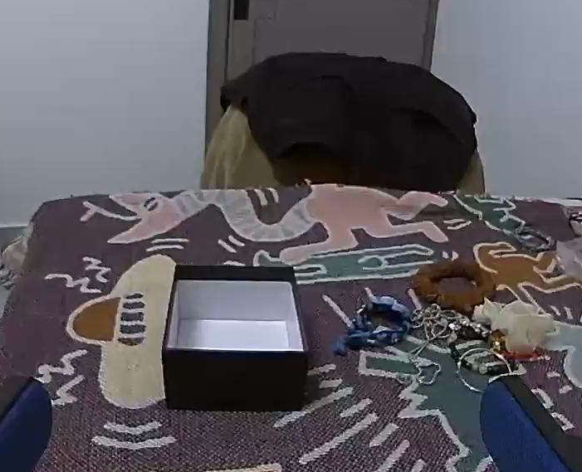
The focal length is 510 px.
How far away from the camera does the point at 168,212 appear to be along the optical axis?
2.088ft

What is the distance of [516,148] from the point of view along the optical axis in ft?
4.847

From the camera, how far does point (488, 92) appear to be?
1590 millimetres

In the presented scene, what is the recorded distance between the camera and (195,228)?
0.620m

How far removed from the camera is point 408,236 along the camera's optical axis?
65.4 centimetres

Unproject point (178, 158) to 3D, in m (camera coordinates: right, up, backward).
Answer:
(-0.430, 0.298, -1.907)

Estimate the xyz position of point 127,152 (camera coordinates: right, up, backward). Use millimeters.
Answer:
(-614, 316, -1841)

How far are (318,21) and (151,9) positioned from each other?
609 millimetres

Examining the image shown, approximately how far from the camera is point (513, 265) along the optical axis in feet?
1.982

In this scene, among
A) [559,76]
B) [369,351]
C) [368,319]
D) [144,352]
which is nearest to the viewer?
[144,352]

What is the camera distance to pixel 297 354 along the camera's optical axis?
13.71 inches

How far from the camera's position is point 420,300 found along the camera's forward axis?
52.3 cm

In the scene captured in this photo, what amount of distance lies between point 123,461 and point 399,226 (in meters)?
0.475

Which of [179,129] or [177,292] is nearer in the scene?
[177,292]

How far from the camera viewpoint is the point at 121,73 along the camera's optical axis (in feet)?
5.568

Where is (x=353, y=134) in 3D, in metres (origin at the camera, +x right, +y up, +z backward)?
(0.115, 0.184, -0.918)

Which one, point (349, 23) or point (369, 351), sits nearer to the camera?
point (369, 351)

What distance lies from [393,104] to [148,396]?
2.396 feet

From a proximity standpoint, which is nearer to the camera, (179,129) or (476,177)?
(476,177)

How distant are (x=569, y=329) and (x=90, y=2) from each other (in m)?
1.710

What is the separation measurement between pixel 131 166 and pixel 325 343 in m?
1.599

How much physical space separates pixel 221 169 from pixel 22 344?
55.4 centimetres

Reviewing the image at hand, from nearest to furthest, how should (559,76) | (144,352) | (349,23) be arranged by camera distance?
(144,352) → (559,76) → (349,23)
